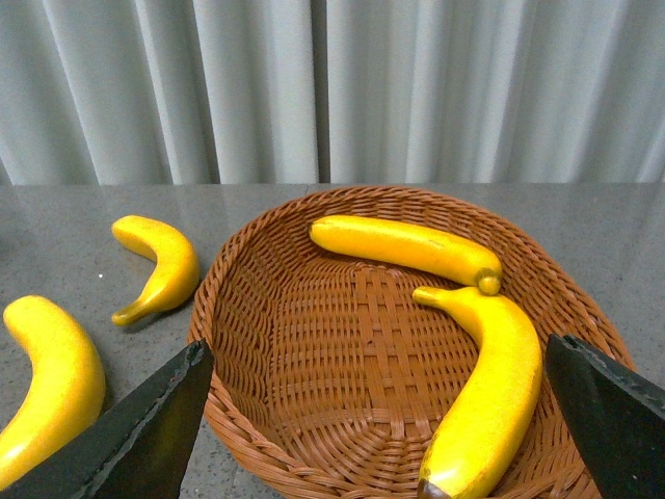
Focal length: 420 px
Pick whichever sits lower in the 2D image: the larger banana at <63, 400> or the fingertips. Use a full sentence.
The larger banana at <63, 400> is lower in the 2D image.
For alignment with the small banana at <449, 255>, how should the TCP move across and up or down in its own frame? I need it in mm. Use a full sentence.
To line the gripper up with the small banana at <449, 255> in its own frame, it should move 89 millimeters right and 105 millimeters down.
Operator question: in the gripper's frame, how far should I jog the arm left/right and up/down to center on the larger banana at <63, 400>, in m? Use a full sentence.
The alignment correction needed for the larger banana at <63, 400> in the gripper frame is 0.161 meters left and 0.118 meters down.
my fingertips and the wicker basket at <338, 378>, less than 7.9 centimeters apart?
No
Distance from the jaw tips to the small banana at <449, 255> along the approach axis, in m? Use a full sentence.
Along the tool axis, the small banana at <449, 255> sits beyond the tool tip by 0.226 meters.
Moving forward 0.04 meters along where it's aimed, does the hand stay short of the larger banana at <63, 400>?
Yes
